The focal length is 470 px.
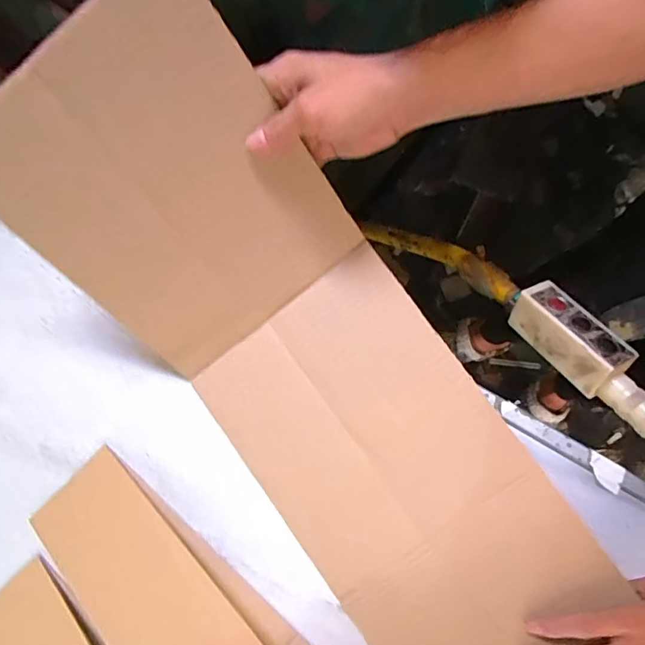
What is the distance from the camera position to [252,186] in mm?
431

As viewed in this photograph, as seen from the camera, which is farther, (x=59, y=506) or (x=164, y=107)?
(x=59, y=506)

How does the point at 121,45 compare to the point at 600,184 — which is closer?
the point at 121,45

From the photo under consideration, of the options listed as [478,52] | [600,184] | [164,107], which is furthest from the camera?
[600,184]

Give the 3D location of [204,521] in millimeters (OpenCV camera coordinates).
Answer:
(-115, 198, 446)

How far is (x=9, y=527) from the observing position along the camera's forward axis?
1.532ft

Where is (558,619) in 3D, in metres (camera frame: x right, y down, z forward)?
(0.209, 0.261, 0.371)

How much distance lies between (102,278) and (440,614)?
42.9 centimetres

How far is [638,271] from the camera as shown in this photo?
2.011 feet

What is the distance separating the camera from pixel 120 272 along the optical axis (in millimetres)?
429

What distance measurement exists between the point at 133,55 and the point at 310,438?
1.082ft

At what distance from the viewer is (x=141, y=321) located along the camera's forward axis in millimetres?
448

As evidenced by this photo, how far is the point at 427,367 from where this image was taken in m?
0.447

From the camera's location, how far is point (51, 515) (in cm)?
44.3

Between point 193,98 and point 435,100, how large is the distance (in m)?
0.182

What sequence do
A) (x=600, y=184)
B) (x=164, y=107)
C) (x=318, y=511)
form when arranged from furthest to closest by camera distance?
(x=600, y=184)
(x=318, y=511)
(x=164, y=107)

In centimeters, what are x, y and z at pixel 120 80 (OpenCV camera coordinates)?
(-14.2, -16.7, 37.8)

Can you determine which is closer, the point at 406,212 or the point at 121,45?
the point at 121,45

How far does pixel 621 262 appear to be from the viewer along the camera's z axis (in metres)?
0.616

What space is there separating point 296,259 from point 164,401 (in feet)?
0.646

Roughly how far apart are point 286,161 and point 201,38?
0.328 feet

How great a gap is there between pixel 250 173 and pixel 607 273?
1.587 feet

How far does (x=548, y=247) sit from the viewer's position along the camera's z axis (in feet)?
3.975
